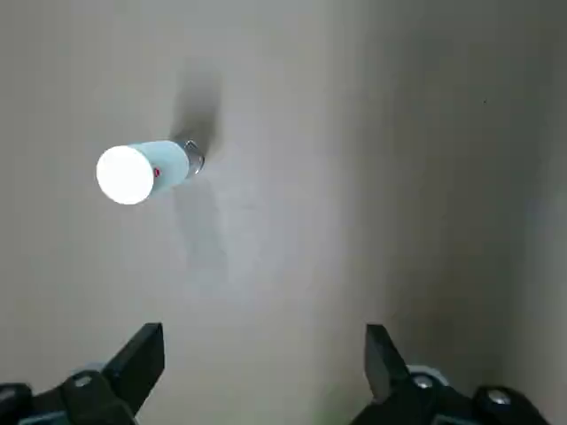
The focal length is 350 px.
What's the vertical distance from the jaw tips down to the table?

14.7 in

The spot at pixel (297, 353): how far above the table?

0.0 in

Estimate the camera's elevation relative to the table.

20.1 in

